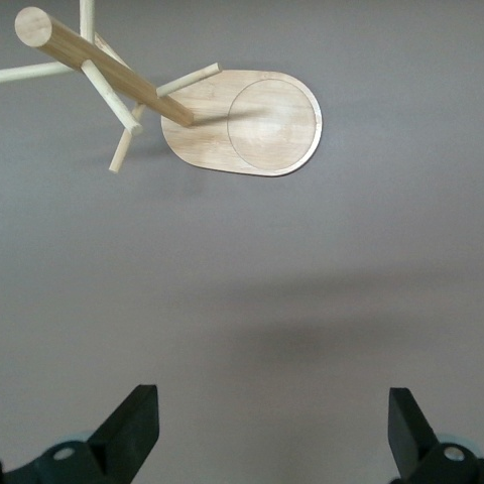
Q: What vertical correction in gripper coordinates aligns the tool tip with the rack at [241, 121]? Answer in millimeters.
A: Up 196 millimeters.
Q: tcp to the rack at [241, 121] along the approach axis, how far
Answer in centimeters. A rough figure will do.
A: 37 centimeters.
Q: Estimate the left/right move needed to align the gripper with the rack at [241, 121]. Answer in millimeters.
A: Left 68 millimeters.
